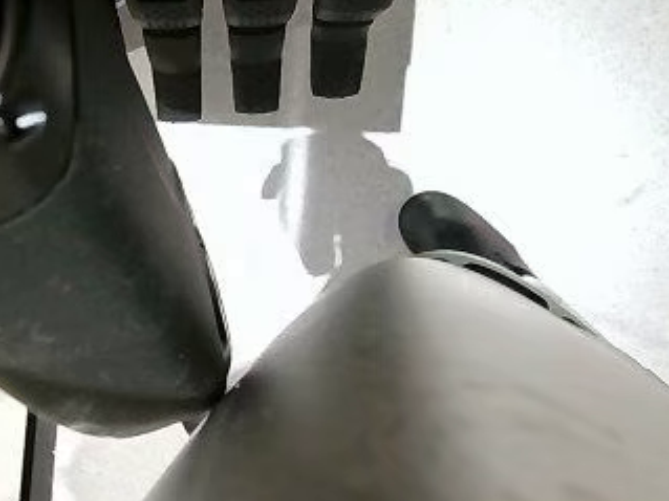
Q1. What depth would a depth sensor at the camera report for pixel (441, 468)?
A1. Around 0.087 m

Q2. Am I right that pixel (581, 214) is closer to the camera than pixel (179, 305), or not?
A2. No

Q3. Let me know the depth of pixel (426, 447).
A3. Around 0.091 m

